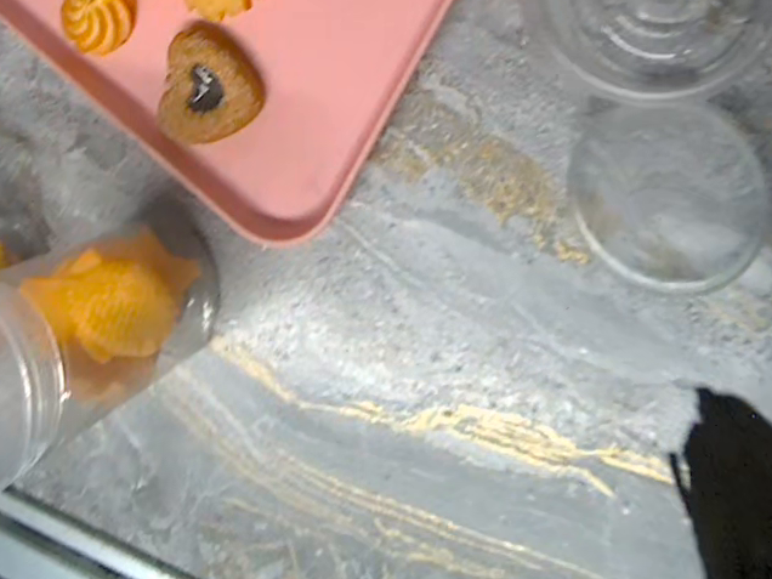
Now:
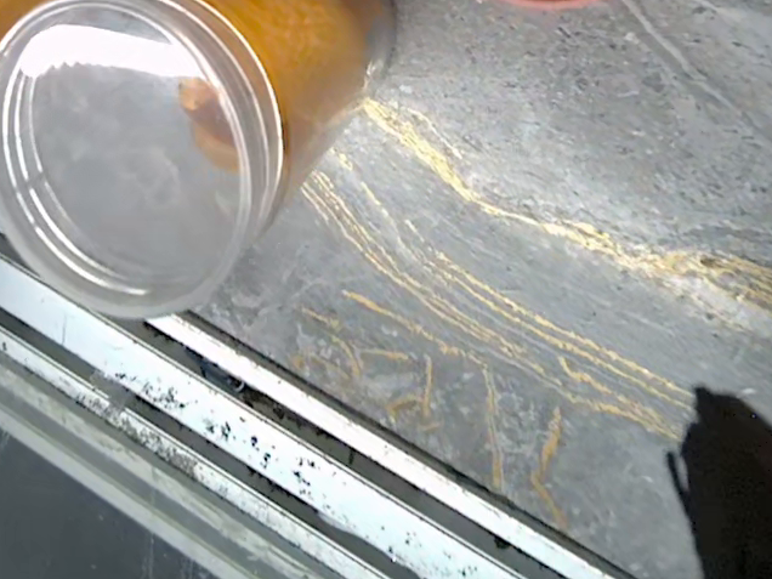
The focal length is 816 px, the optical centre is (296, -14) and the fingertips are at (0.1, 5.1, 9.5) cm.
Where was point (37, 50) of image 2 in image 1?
out of view
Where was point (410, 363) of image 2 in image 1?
[279, 551]
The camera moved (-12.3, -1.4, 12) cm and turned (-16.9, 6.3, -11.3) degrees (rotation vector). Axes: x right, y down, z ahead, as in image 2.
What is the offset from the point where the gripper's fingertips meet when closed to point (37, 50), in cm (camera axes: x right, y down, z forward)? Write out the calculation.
In image 1: out of view, so can't triangulate
Depth by eye: about 16.7 cm
Right of the camera = (x - centre x) * depth / focal length = (37 - 296) * 16.7 / 816 = -5.3 cm
Down from the camera = (y - centre y) * depth / focal length = (50 - (-14)) * 16.7 / 816 = 1.3 cm
Offset = (right, down, depth) - fingertips = (-5.3, 1.3, 16.7) - (0.1, 5.1, 9.5) = (-5.4, -3.8, 7.2) cm
If I closed now, would that point be between the fingertips? no
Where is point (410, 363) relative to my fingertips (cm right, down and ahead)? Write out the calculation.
In image 1: (279, 551)
Lens distortion: small
Corrected for the turn = (279, 551) rotated by (16.9, -6.3, 11.3) degrees = (122, 234)
Shift in x = 122 - 410 = -288 px
Pixels from centre = 122 - 296 = -174 px
Depth = (focal length * move right - pixels from centre * move ahead) / shift = (816 * (-12.3) - (-174) * 12) / (-288) = (-10036.8 - (-2088)) / (-288) = -7948.8 / (-288) = 27.6 cm
Right of the camera: about 3.9 cm
Down from the camera: about 11.9 cm
Offset = (right, down, depth) - fingertips = (3.9, 11.9, 27.6) - (0.1, 5.1, 9.5) = (3.8, 6.8, 18.1) cm
If I closed now, would that point be between the fingertips? no
